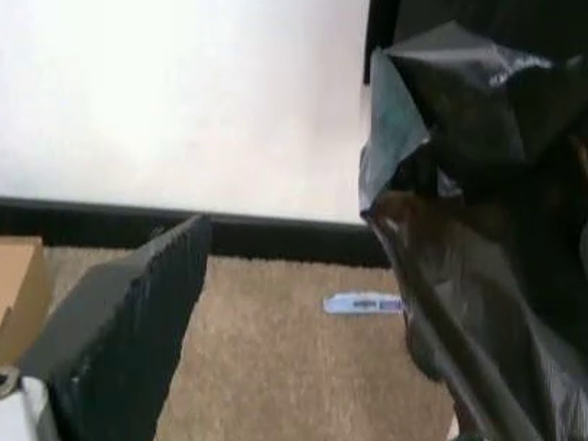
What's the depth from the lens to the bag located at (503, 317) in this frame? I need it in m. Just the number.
0.255

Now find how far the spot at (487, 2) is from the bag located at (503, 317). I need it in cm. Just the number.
27.2

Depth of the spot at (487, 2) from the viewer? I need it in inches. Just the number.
16.9

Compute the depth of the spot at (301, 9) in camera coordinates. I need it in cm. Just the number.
48.6

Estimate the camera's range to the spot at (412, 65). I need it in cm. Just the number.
27.0

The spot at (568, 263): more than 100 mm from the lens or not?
yep

